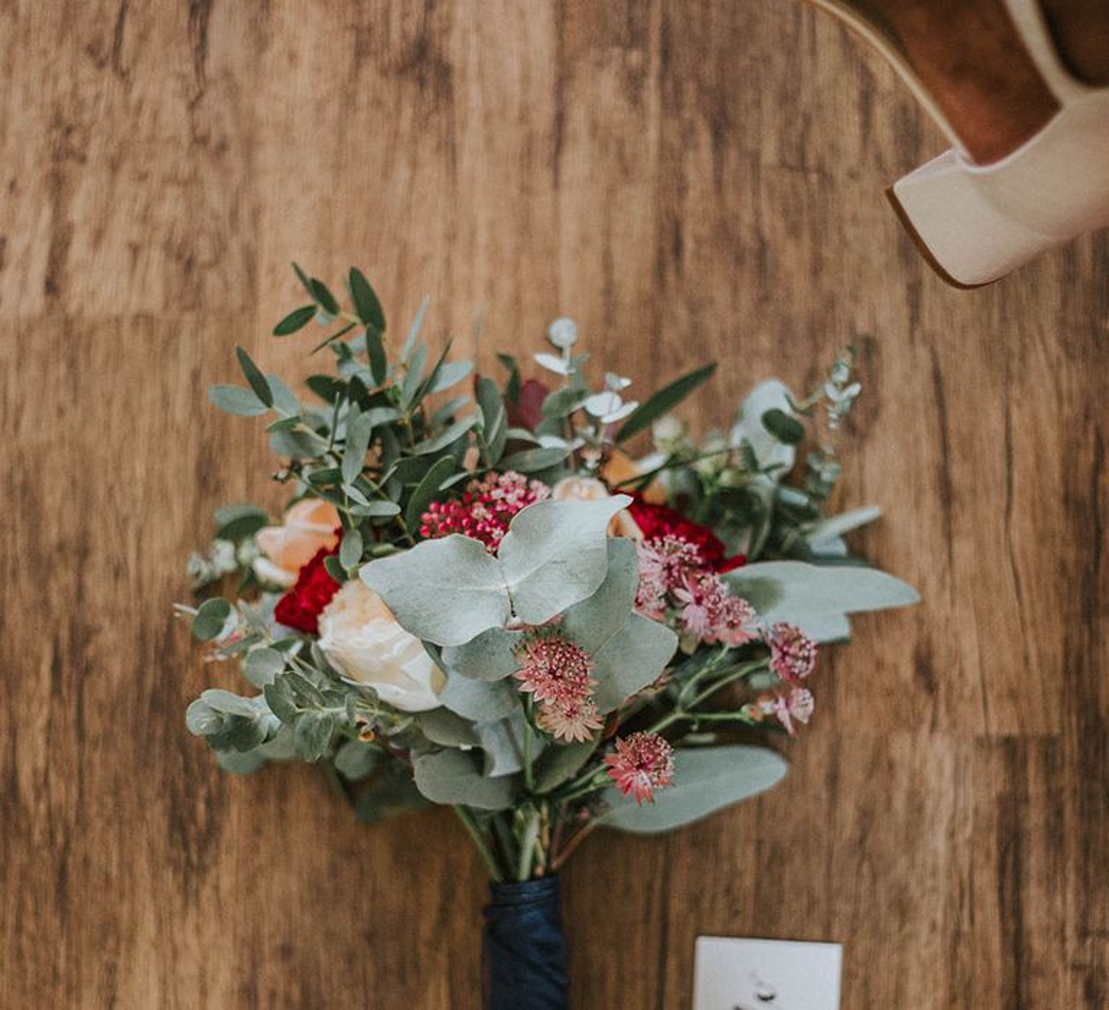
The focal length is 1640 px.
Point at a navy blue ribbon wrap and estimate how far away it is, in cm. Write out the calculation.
Position in the image: (524, 947)
Edge pixels: (524, 880), (524, 1009)
Size in pixels = 1009 − 880 = 129 px
Physical size ≈ 6.4 cm
Depth = focal length × physical size ÷ size in pixels = 1640 × 6.4 ÷ 129 = 81.4 cm
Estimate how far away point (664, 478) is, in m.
0.859
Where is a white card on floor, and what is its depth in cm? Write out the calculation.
Position in the image: (766, 974)
Edge pixels: (696, 973), (838, 976)
Size in pixels = √((838 − 696)² + (976 − 973)²) = 142 px
Physical size ≈ 7.6 cm
Depth = focal length × physical size ÷ size in pixels = 1640 × 7.6 ÷ 142 = 87.8 cm
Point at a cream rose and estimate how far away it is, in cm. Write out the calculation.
Position in the image: (379, 650)
Edge pixels: (331, 600), (436, 707)
Size in pixels = √((436 − 331)² + (707 − 600)²) = 150 px
Physical size ≈ 6.5 cm
Depth = focal length × physical size ÷ size in pixels = 1640 × 6.5 ÷ 150 = 71.1 cm
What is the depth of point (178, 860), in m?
0.891
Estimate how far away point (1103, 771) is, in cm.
89.3
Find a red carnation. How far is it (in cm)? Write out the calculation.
Position in the image: (683, 531)
Edge pixels: (628, 505), (742, 564)
Size in pixels = √((742 − 628)² + (564 − 505)²) = 128 px
Physical size ≈ 5.9 cm
Depth = focal length × physical size ÷ size in pixels = 1640 × 5.9 ÷ 128 = 75.6 cm
